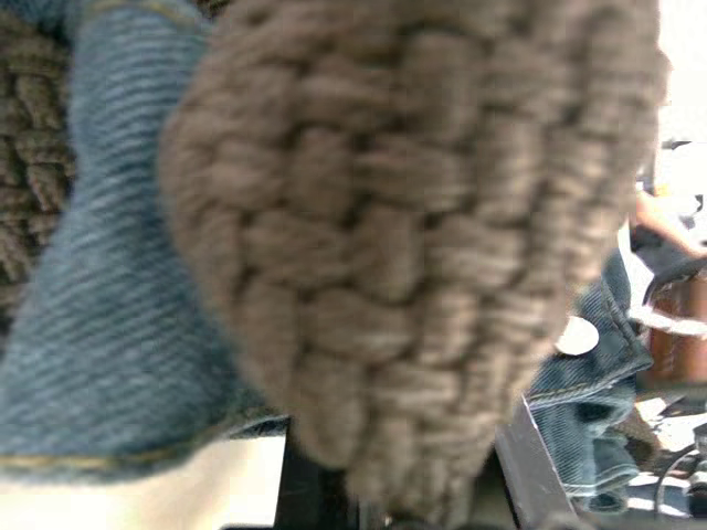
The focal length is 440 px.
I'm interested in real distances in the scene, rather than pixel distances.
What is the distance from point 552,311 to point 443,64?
3.5 cm

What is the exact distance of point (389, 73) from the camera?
49 millimetres

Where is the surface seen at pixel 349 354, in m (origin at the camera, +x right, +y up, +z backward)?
(0.000, -0.011, -0.055)

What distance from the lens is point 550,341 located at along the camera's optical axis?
6.1 cm

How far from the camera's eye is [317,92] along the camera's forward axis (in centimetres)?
5.0

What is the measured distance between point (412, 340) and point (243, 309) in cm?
2.3

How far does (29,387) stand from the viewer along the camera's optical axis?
0.200 feet

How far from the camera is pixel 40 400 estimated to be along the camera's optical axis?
0.061m

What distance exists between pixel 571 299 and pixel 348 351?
33mm

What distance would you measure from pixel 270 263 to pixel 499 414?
0.123 feet

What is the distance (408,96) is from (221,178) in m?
0.025

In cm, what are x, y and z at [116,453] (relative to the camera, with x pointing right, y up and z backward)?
(-3.4, -2.7, -6.2)

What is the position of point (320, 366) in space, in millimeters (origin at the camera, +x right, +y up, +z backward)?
(-4, -13, -57)

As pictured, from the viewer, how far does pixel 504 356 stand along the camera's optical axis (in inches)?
2.22

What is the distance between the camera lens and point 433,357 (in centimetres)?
5.4

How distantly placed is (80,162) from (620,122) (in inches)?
2.88

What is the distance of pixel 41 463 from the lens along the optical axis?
0.200ft

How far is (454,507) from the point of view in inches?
2.40
